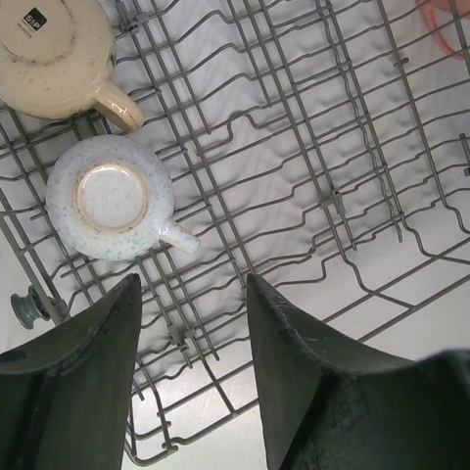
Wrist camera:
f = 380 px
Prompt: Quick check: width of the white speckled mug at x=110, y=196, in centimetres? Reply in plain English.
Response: The width across the white speckled mug at x=110, y=196 works out to 8.8 cm.

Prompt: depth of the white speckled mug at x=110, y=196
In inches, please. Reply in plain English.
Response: The range from the camera to the white speckled mug at x=110, y=196 is 10.4 in.

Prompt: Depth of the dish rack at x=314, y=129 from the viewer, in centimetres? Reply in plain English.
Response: The depth of the dish rack at x=314, y=129 is 39.8 cm.

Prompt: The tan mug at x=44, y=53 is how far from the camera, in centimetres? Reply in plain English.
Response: In this image, the depth of the tan mug at x=44, y=53 is roughly 24.4 cm.

